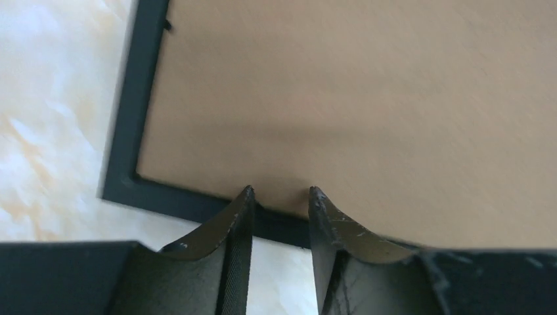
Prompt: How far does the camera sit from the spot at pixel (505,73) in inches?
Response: 5.9 inches.

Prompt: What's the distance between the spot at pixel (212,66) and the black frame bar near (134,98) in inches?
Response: 1.7 inches.

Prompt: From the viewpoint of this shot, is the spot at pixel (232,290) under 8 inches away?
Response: Yep.

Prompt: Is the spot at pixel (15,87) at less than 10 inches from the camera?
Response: Yep.

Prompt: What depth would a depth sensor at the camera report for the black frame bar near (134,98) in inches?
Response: 5.8 inches.

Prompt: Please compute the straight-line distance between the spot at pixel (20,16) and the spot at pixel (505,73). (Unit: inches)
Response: 10.3 inches.

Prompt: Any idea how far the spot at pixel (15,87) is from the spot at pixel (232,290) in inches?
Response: 6.8 inches.

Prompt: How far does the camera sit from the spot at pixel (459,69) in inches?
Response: 5.9 inches.

